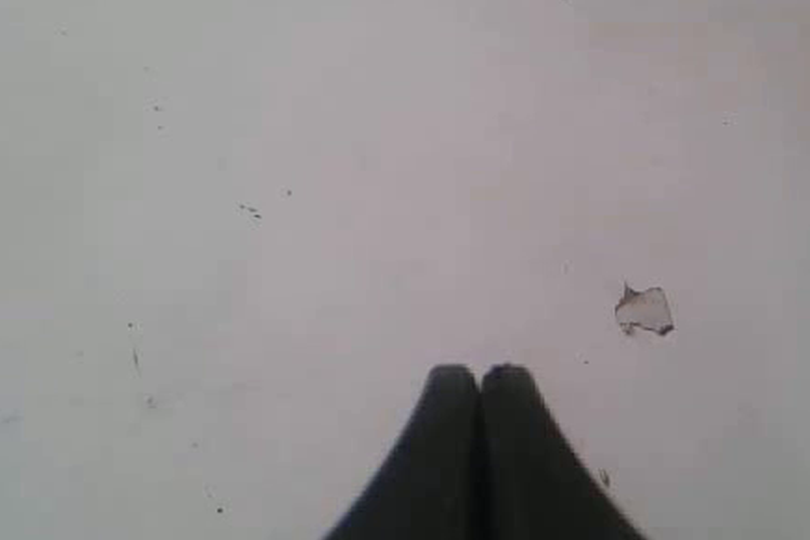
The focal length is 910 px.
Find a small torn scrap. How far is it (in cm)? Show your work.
Pixel: (641, 308)
Edges: (615, 309), (669, 309)
Apparent size = 669 − 615 = 54 px
True size ≈ 2.0 cm
Distance from the camera = focal length × true size / apparent size = 910 × 2.0 / 54 = 33.7 cm
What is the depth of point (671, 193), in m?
0.367
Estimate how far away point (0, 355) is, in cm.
26.5
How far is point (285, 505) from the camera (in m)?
0.246
